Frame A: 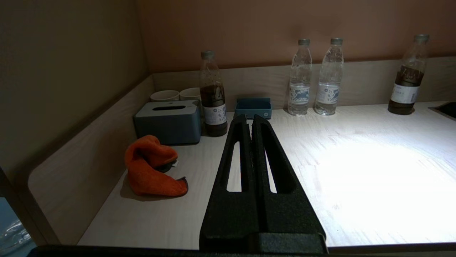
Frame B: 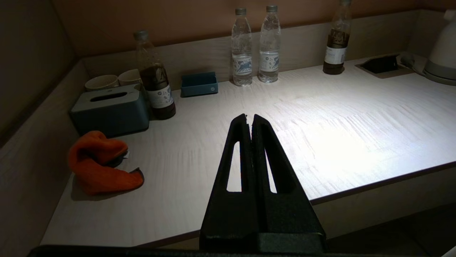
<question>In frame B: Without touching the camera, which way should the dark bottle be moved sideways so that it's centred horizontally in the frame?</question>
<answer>right</answer>
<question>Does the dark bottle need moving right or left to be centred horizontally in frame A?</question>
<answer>left</answer>
